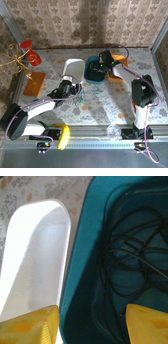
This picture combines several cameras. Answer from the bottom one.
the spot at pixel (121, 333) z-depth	188 millimeters
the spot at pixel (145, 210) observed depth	183 millimeters
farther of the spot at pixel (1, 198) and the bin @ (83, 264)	the spot at pixel (1, 198)
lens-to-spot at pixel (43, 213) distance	258 millimeters
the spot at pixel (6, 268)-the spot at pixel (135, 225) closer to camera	the spot at pixel (135, 225)
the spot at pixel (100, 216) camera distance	188 millimeters
